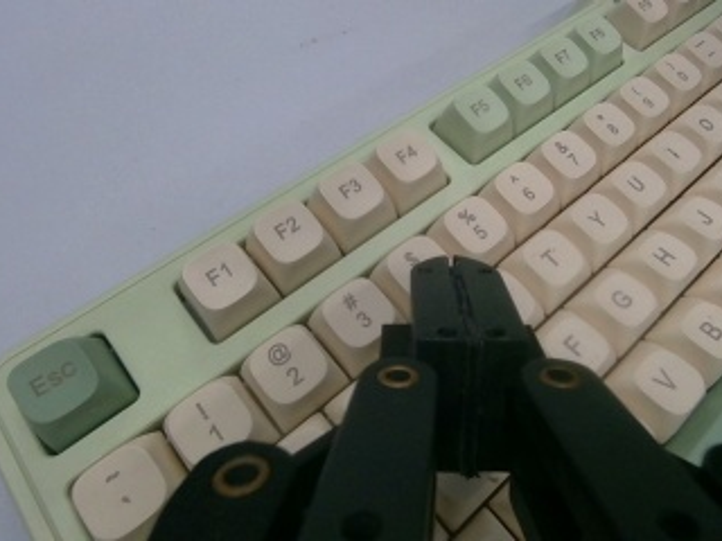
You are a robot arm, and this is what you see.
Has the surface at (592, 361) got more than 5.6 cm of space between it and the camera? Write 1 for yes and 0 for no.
1
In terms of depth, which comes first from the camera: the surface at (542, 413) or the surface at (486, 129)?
The surface at (542, 413)
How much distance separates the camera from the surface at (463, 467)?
7.6 cm
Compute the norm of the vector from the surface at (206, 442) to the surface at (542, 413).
6.8 cm
